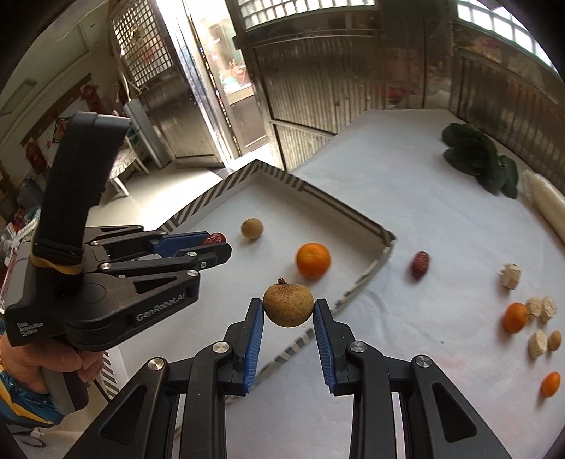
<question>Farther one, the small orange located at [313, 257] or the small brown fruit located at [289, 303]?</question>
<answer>small orange</answer>
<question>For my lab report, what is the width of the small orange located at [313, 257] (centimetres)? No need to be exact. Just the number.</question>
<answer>3</answer>
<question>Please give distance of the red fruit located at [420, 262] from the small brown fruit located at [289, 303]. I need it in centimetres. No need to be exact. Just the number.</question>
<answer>15</answer>
